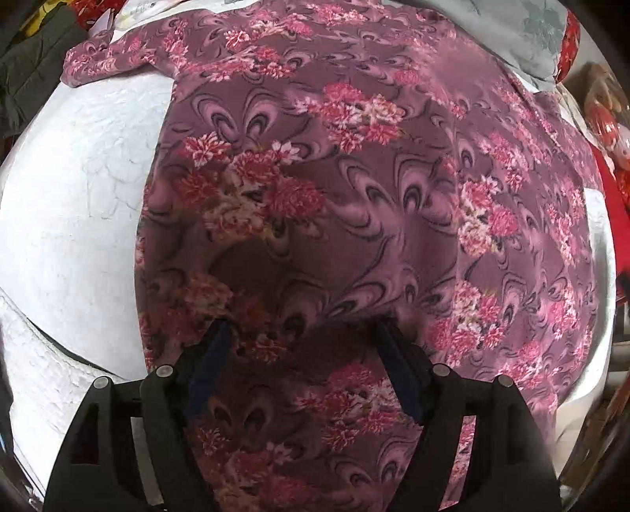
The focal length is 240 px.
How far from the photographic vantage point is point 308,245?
11.1cm

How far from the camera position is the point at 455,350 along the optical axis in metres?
0.115

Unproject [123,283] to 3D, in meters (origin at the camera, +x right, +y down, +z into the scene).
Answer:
(-0.104, 0.015, 0.111)

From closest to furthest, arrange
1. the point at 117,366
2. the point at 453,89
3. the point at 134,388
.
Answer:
1. the point at 134,388
2. the point at 117,366
3. the point at 453,89

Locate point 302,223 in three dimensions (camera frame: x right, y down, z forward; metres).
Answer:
(-0.001, -0.016, 0.111)

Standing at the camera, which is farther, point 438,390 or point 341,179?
point 341,179

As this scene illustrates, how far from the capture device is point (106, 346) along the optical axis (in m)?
0.109

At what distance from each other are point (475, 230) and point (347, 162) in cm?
8.8

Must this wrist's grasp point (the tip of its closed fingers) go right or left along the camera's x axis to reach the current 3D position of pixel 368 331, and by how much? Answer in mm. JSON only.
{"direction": "right", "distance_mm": 31}

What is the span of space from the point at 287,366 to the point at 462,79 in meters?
0.290

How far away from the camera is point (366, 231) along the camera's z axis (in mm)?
111

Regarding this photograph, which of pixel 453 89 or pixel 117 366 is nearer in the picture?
pixel 117 366

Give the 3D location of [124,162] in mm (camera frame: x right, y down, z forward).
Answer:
(-118, -63, 118)

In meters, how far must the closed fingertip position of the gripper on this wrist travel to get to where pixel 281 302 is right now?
0.028

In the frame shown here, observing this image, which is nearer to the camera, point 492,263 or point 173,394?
point 173,394

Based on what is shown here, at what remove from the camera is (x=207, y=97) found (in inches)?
4.46

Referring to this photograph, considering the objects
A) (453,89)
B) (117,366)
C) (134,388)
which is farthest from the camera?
(453,89)

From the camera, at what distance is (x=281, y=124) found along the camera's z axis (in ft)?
0.381

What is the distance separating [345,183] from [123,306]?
0.462ft

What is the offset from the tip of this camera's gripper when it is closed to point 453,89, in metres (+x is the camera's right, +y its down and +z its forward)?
(0.135, -0.186, 0.017)

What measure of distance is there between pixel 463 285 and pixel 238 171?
0.136m

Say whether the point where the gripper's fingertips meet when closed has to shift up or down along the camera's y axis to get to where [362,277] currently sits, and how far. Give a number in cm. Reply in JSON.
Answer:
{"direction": "up", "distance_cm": 2.6}

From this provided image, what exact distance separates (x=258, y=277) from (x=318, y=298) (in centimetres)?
2.9

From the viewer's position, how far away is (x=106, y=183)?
11.6 cm

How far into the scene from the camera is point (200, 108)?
11.3cm

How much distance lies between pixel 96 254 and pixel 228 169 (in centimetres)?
10.3

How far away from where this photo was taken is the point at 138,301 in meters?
0.104
